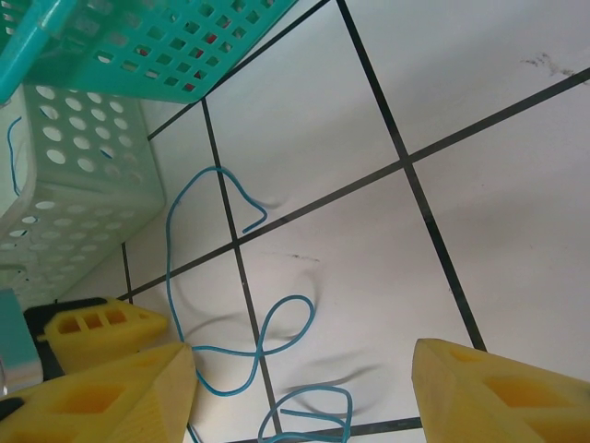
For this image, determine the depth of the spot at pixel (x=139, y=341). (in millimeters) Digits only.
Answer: 212
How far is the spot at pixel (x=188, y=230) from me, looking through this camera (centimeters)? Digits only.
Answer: 22.3
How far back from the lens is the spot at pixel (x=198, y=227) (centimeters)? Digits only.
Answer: 21.9
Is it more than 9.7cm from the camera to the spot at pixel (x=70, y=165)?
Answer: Yes
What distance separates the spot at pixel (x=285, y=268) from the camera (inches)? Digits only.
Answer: 7.2
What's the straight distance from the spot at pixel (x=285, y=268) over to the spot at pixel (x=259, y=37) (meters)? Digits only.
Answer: 0.128
